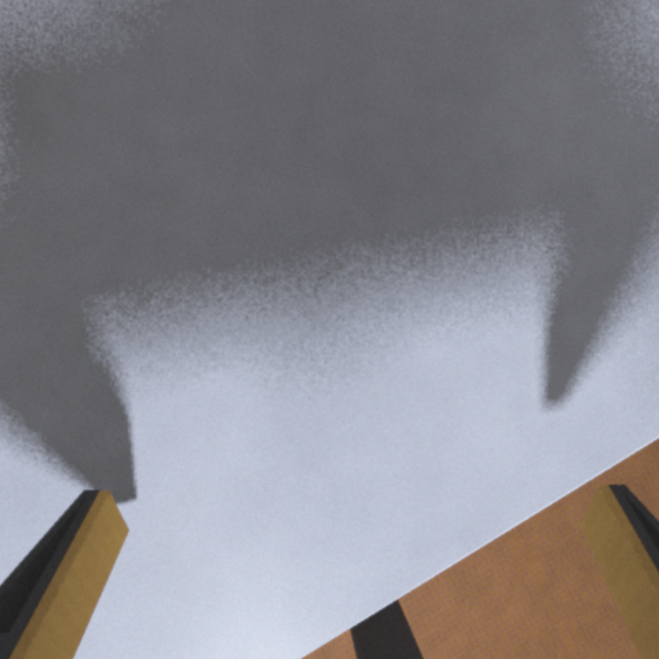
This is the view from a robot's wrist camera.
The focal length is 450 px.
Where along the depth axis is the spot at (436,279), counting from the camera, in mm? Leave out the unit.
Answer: 115
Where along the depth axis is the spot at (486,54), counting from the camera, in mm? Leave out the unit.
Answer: 116
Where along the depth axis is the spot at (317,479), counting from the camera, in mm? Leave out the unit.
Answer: 112
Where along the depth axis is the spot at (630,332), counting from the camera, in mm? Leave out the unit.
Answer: 121
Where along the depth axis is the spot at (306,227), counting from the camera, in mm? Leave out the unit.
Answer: 111
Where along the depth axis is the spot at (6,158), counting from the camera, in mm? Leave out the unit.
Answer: 104
